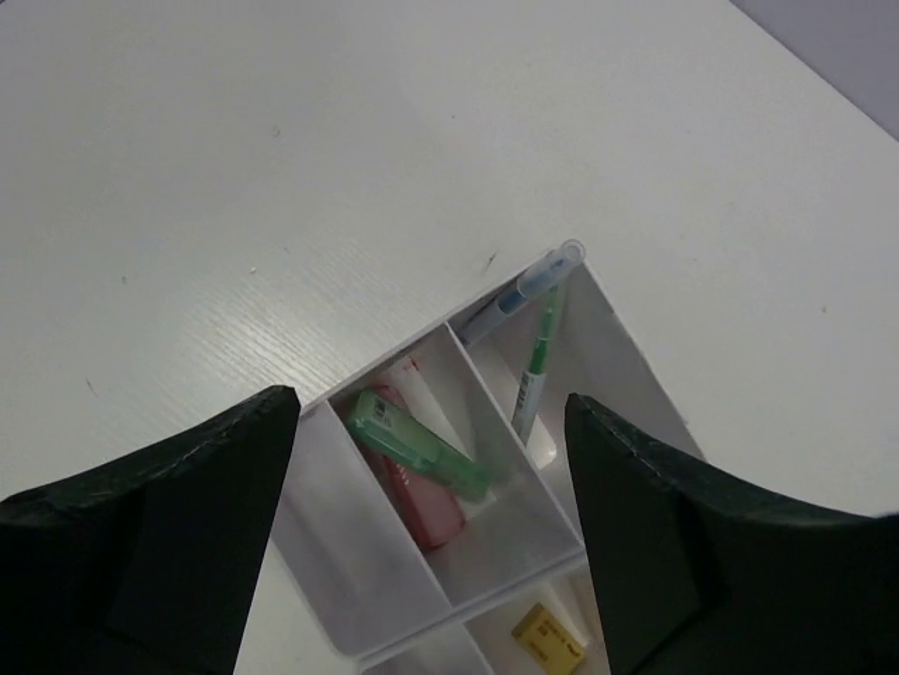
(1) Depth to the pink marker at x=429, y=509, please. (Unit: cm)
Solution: 27.6
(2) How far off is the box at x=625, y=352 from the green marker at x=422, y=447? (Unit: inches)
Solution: 4.4
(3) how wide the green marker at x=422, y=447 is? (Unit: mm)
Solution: 21
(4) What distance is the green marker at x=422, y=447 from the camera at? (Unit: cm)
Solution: 25.9
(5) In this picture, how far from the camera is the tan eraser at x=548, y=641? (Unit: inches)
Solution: 11.1
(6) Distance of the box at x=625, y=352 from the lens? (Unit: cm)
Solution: 19.0
